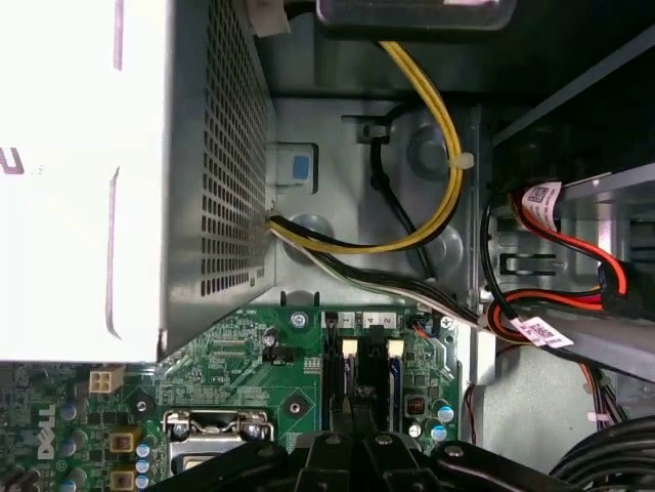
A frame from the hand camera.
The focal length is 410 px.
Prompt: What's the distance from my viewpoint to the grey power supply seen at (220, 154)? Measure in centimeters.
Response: Maybe 9.3cm.

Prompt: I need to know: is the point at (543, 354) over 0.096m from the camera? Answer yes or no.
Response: yes

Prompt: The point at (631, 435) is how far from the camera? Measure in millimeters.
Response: Approximately 146mm.

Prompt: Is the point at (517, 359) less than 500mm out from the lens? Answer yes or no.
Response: yes

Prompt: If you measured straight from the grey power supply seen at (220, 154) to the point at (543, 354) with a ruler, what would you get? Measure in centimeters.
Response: That's roughly 20.5cm.

